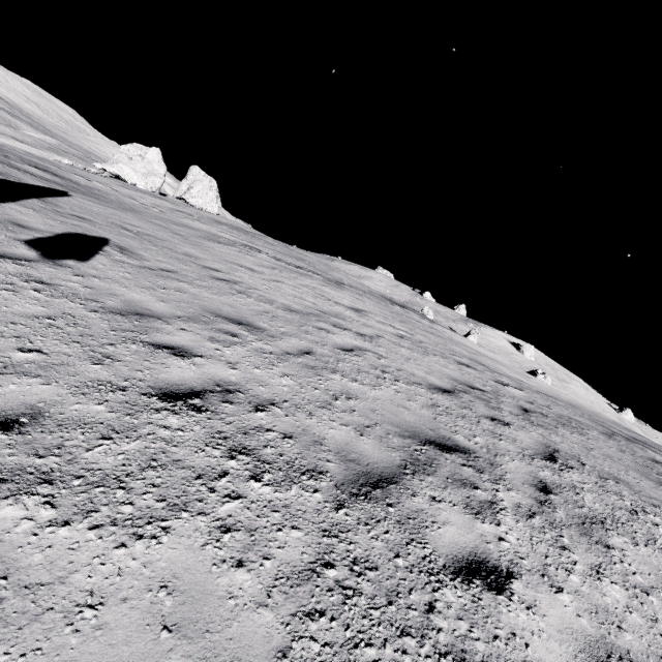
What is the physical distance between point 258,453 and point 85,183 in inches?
739

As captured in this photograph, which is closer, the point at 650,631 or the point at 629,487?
the point at 650,631

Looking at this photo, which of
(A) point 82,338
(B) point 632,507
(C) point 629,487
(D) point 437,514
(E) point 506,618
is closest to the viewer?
(E) point 506,618

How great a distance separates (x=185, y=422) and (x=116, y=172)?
48.5m

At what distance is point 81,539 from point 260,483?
1.25 metres

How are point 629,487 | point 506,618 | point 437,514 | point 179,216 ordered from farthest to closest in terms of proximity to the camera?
point 179,216 > point 629,487 > point 437,514 > point 506,618

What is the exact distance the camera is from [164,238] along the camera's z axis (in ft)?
37.1

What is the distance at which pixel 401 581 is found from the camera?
2.47 metres

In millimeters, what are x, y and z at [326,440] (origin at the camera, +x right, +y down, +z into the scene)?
(-54, 1255, 3807)

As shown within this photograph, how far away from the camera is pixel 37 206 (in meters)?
8.63

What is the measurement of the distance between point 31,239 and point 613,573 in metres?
9.90

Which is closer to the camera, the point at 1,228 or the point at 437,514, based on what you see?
the point at 437,514

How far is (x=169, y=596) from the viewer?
6.07 ft

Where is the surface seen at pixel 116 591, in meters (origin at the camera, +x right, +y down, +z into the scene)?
(-1.16, 1.40, 1.78)

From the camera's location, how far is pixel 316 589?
2.19 meters

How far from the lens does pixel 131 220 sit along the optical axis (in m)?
12.0

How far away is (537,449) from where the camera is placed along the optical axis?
5770mm

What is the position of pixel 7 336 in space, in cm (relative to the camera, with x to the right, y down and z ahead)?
(-329, 6, 337)

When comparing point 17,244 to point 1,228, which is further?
point 1,228

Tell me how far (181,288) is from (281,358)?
3.05 m

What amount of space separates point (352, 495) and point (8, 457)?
2.62 meters

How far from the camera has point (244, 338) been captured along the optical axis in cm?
565

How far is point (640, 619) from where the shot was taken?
2.96 metres
